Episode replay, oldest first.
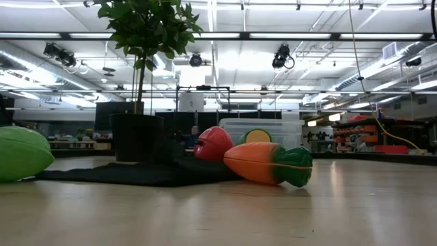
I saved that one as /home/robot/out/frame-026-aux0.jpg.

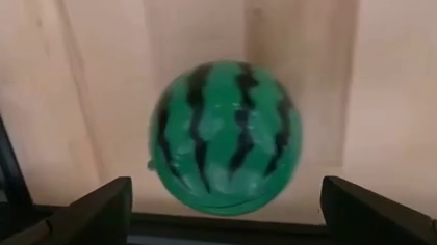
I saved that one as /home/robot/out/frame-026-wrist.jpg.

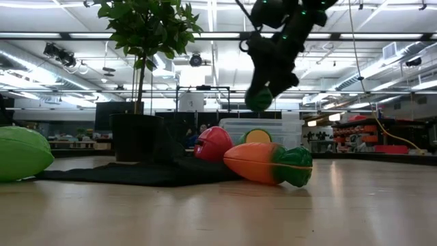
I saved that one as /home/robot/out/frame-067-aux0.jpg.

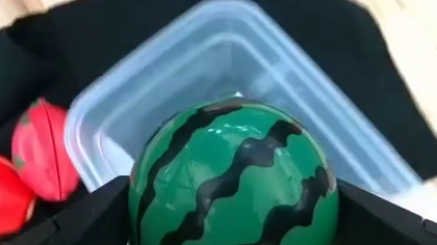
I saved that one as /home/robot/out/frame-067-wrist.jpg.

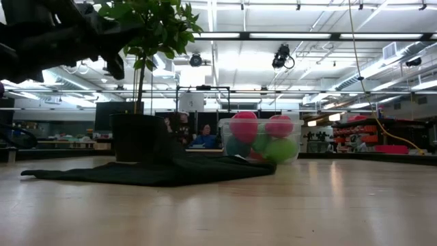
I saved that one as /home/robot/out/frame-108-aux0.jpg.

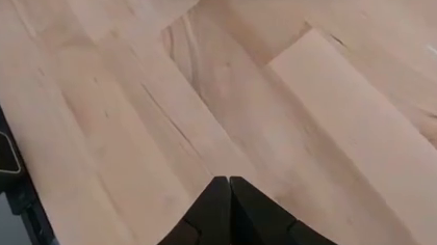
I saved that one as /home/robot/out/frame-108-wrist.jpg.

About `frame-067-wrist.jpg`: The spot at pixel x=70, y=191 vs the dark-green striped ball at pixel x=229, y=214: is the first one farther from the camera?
yes
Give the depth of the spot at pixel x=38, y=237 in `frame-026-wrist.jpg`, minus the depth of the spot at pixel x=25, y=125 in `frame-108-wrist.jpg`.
-21.6 centimeters
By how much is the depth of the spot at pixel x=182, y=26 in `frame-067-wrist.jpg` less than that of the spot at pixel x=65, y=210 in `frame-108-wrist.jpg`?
6.7 centimeters
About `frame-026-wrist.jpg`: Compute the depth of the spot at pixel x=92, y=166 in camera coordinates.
19.0 centimeters
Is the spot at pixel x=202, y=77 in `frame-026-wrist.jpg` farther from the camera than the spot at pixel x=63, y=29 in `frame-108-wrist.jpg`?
no
